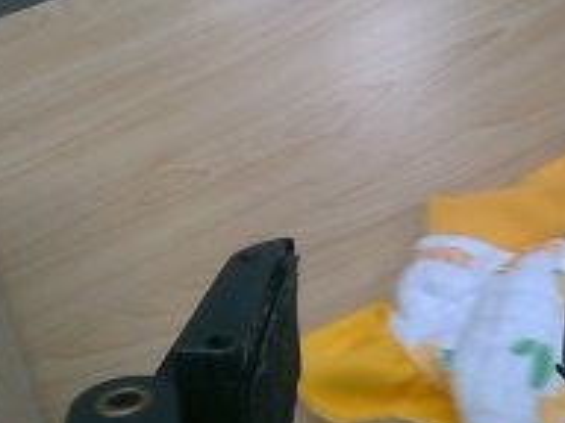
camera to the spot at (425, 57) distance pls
323 mm
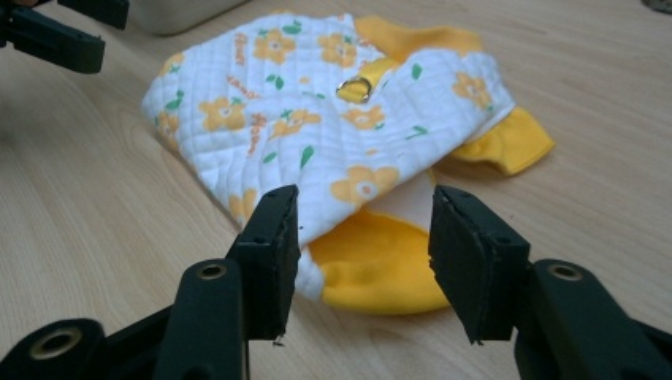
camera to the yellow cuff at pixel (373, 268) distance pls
146 mm
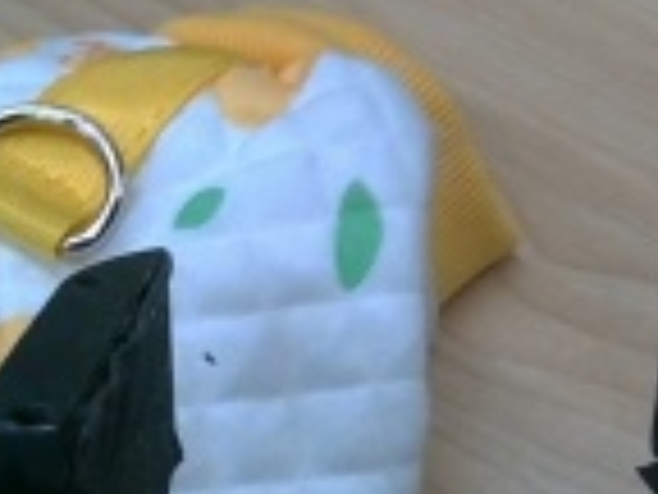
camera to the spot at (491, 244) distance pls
180 mm
